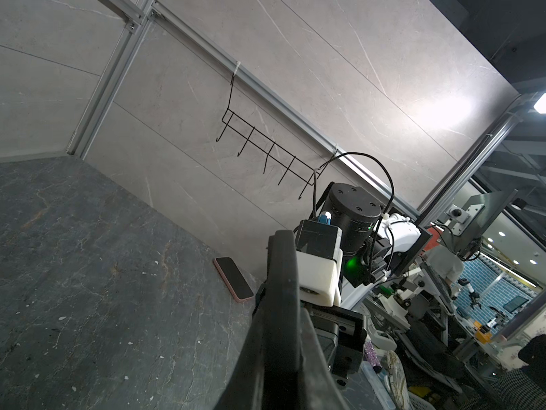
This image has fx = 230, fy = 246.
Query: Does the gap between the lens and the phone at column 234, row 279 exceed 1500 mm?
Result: No
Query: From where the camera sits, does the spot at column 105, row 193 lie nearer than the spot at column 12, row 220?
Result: No
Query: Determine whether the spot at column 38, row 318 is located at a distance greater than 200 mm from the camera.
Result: Yes
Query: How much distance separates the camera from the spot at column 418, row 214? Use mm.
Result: Approximately 743 mm
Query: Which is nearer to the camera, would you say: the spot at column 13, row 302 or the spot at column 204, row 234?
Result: The spot at column 13, row 302
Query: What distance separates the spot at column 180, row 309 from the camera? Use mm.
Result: Approximately 514 mm
